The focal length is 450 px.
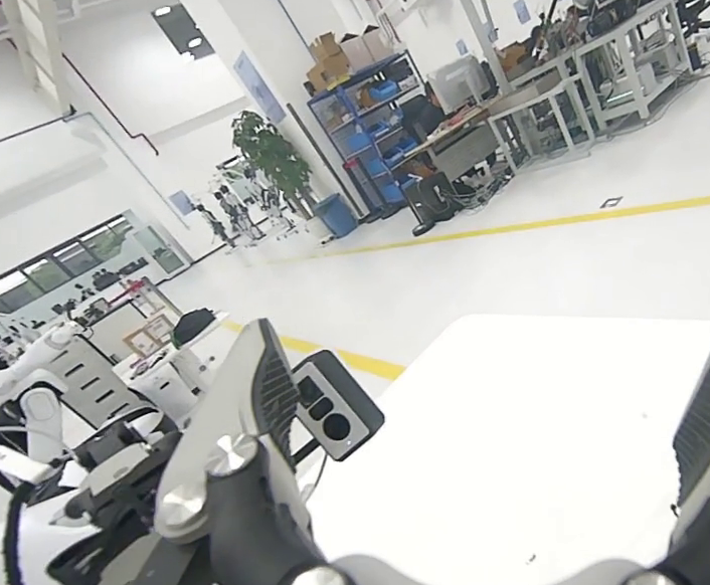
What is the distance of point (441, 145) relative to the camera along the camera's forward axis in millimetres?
4155

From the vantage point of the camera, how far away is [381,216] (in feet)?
17.799

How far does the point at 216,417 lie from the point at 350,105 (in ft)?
16.882

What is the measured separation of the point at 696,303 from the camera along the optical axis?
4.621ft

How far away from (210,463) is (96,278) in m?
7.347

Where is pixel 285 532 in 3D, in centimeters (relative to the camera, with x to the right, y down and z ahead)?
(-0.9, 3.6, 7.4)

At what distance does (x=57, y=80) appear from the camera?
690.2 centimetres

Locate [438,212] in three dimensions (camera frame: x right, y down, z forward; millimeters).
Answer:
(819, -752, 4186)

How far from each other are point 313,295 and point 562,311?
2.844 meters

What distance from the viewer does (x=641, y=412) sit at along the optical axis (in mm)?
467

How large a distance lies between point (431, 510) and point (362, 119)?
4826mm

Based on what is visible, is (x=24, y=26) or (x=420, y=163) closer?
(x=420, y=163)

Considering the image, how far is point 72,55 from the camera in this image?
22.742 feet

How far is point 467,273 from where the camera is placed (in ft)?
9.394

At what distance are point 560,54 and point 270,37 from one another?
9.684 ft

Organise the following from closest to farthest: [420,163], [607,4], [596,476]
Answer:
[596,476] < [607,4] < [420,163]

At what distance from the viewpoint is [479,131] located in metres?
4.146

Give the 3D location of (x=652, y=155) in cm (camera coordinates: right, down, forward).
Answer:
(205.2, -97.2, 267.1)

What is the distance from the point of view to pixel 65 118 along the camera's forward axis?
7054 mm

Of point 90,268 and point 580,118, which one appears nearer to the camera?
point 580,118

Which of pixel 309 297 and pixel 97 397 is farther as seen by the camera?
pixel 309 297

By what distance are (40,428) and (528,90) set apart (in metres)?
3.927

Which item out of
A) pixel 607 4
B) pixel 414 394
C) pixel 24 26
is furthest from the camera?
pixel 24 26
